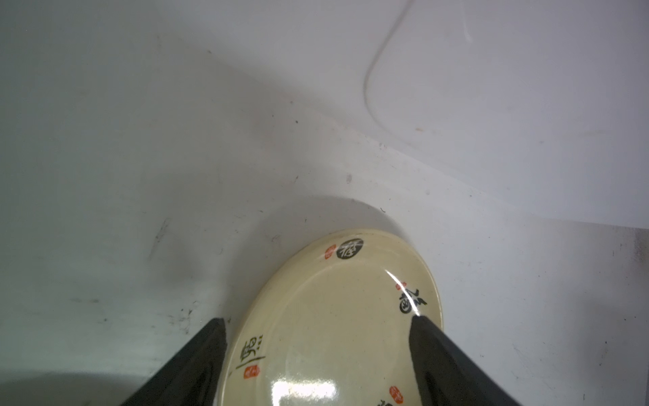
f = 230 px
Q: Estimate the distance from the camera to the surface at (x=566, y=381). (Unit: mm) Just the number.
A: 296
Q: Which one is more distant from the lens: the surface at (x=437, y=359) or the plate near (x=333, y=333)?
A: plate near (x=333, y=333)
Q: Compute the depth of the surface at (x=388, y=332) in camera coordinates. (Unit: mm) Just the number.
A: 162
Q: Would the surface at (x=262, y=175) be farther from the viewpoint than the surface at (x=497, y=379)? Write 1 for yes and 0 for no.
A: 0
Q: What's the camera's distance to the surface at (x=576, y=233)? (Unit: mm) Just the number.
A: 310
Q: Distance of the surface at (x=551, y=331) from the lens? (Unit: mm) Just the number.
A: 277
